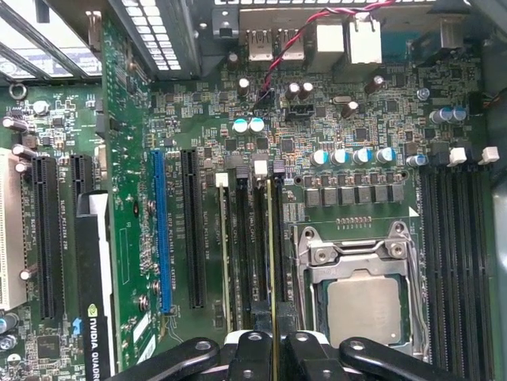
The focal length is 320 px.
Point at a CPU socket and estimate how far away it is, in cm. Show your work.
Pixel: (360, 298)
Edges: (296, 296), (420, 289)
Size in pixels = √((420 - 296)² + (296 - 289)²) = 124 px
Actual size ≈ 7.7 cm
Depth = focal length × actual size / size in pixels = 320 × 7.7 / 124 = 19.9 cm
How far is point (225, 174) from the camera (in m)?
0.166
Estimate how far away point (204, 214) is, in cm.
18.4
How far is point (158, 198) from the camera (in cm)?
17.2
